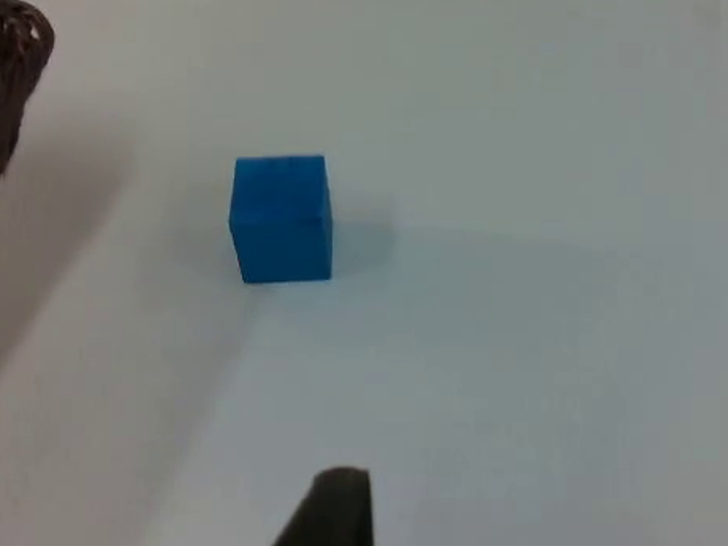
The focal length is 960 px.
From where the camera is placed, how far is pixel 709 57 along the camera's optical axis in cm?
62.4

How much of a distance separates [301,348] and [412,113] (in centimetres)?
19.0

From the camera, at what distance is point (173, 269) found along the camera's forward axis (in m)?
0.525

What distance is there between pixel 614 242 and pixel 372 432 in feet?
0.578

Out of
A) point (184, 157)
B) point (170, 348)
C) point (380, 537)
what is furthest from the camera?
point (184, 157)

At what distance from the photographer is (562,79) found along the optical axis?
2.020ft

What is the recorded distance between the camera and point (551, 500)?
0.423 metres

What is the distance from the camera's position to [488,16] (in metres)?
0.663

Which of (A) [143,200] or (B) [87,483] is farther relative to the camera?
(A) [143,200]

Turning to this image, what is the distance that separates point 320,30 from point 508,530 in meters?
0.380

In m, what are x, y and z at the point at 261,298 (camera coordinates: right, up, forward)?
(-0.053, -0.013, 0.508)

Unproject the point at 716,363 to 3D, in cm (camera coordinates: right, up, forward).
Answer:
(17.2, -4.4, 46.6)

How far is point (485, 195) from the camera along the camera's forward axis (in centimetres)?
55.1

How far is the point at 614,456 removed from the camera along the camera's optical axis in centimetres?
43.5

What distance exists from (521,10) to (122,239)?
1.044 ft

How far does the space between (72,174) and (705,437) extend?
1.249ft

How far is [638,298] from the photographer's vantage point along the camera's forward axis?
495 millimetres

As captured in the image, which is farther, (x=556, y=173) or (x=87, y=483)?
(x=556, y=173)

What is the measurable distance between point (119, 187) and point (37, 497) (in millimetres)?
198

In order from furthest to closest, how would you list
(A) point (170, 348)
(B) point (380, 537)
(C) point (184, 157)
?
(C) point (184, 157) → (A) point (170, 348) → (B) point (380, 537)

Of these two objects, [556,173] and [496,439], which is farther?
[556,173]

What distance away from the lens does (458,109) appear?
0.600 metres

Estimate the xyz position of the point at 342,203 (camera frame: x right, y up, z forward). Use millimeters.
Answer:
(-12, 40, 551)
